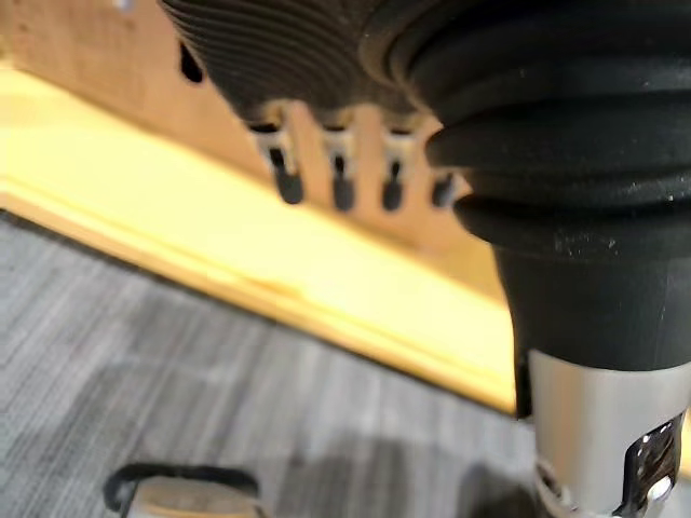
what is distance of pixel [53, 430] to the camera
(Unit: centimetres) Roughly 39.9 cm.
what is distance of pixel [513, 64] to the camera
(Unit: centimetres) Roughly 4.8 cm.
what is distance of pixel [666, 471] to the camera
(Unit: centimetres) Roughly 6.1 cm.
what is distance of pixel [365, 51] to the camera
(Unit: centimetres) Roughly 6.4 cm.
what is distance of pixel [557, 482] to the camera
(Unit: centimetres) Roughly 7.1 cm.
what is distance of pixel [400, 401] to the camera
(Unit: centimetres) Roughly 61.6 cm.
